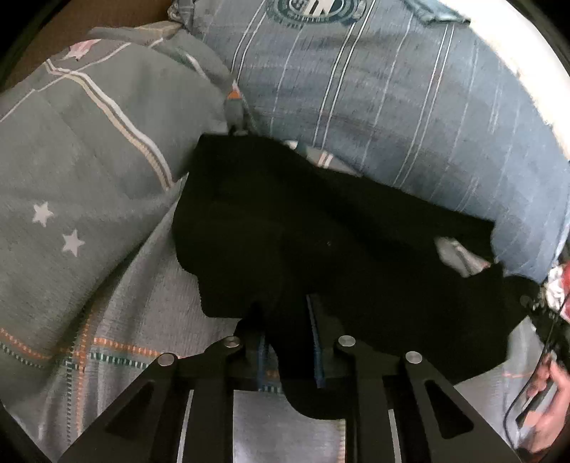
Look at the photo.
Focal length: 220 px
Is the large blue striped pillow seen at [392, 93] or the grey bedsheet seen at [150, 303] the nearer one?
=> I'd say the grey bedsheet.
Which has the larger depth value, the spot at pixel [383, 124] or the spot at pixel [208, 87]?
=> It's the spot at pixel [383, 124].
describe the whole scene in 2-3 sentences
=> A rumpled piece of black fabric is draped over grey, patterned bedding. Behind it is a blue-grey pillow with stitched-looking lines, and the grey fabric on the left has stripes and small stars. Dark gripper parts come in from the bottom edge.
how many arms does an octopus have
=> An octopus has eight arms.
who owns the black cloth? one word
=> Unknown
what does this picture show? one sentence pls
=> It shows a gripper's view of crumpled black fabric lying on grey patterned bedding with a pillow behind it.
